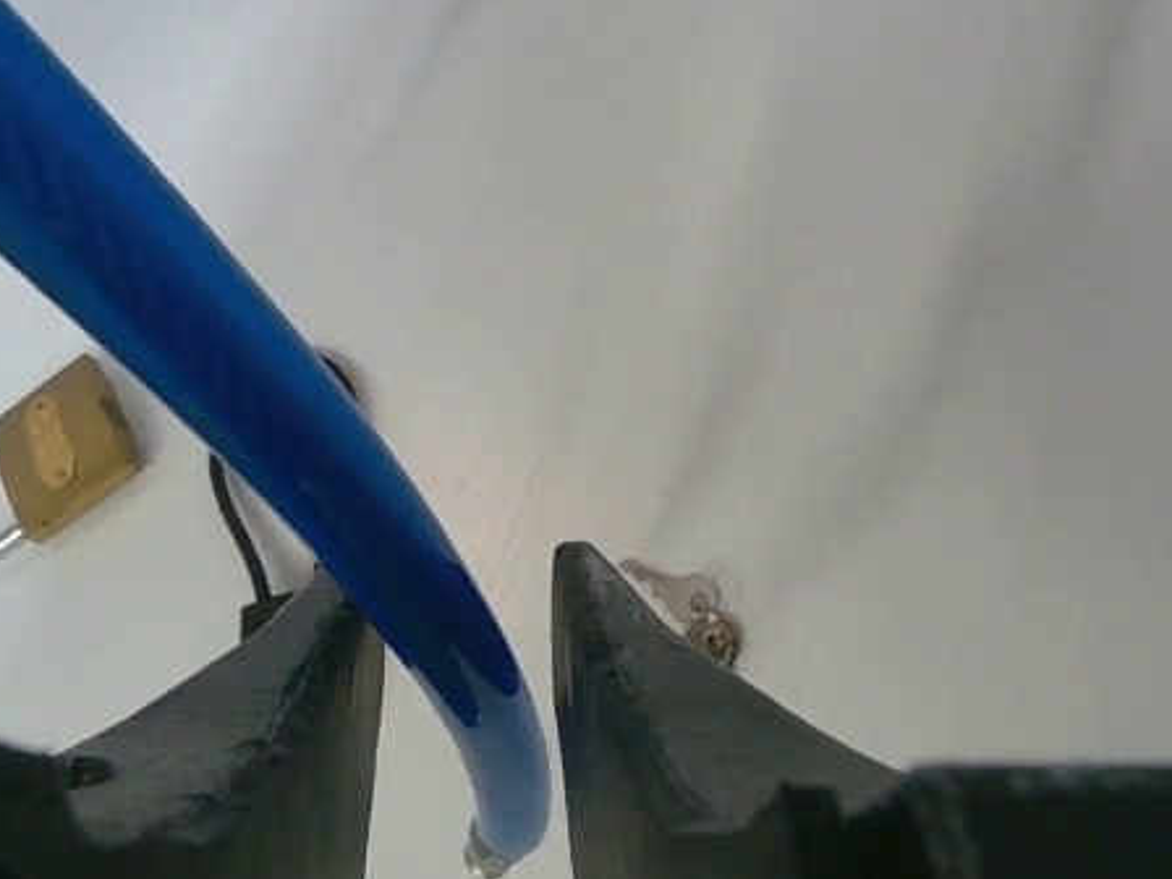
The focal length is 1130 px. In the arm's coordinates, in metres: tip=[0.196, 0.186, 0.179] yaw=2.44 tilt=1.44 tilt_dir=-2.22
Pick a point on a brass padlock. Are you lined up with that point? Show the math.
Brass padlock: at (64, 446)
Going straight down, the gripper lands at: (748, 833)
Gap right in the picture ≈ -0.239 m
Gap up in the picture ≈ 0.162 m
Picture right, in the arm's axes = (cos(yaw), sin(yaw)) = (cos(2.44), sin(2.44)) = (-0.764, 0.645)
Picture up, in the arm's axes = (-sin(yaw), cos(yaw)) = (-0.645, -0.764)
Move = gap right · picture right + gap up · picture up = -0.239 · (-0.764, 0.645) + 0.162 · (-0.645, -0.764) = (0.078, -0.278) m
New position = tip + move = (0.196, 0.186) + (0.078, -0.278) = (0.274, -0.092) m
Length of the move = √(0.078² + (-0.278)²) = 0.289 m
Lined up (within 0.02 m)? 0.289 ≥ 0.02, so no
